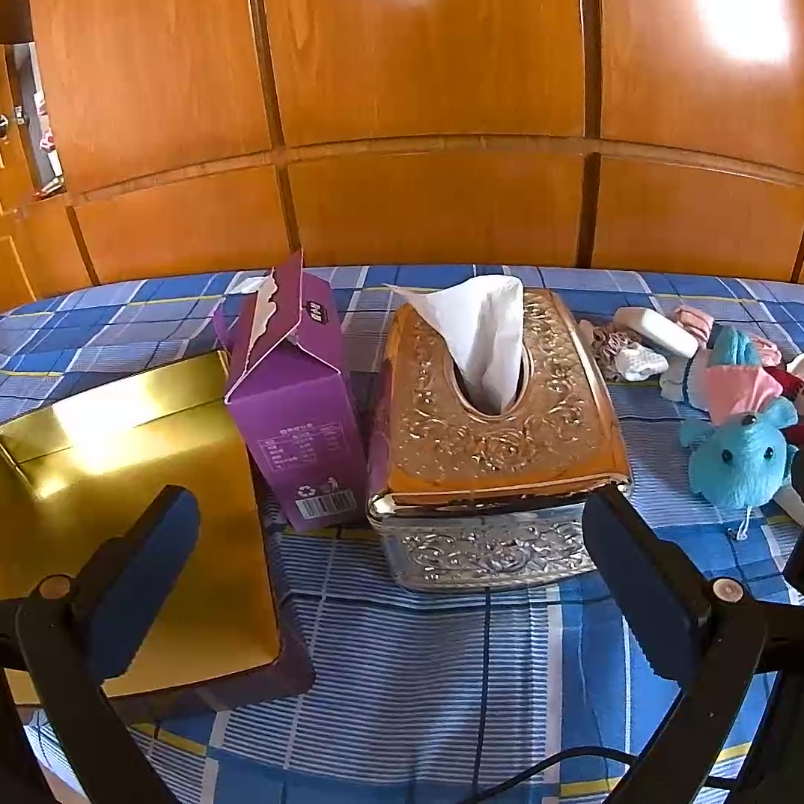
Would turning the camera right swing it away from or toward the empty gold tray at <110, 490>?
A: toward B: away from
B
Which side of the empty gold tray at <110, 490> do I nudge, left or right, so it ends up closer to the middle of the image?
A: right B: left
B
